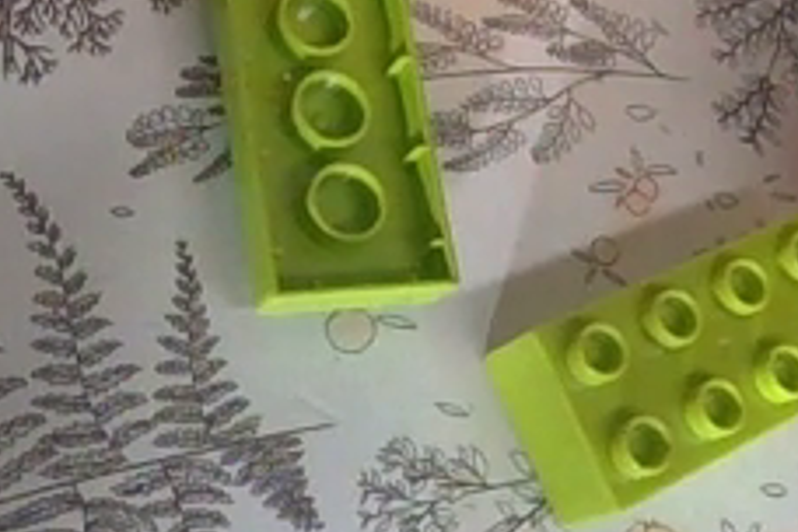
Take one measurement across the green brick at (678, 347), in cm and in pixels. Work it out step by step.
Physical size ≈ 3.0 cm
Opposite edges: (647, 280), (728, 451)
Size in pixels = √((728 − 647)² + (451 − 280)²) = 189 px
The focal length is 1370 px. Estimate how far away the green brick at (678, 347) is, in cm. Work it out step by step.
Depth = focal length × physical size / size in pixels = 1370 × 3.0 / 189 = 21.7 cm
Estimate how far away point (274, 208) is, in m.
0.214
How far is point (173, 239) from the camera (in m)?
0.215
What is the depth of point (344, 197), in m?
0.219
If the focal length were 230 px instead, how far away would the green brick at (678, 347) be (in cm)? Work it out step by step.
Depth = focal length × physical size / size in pixels = 230 × 3.0 / 189 = 3.7 cm
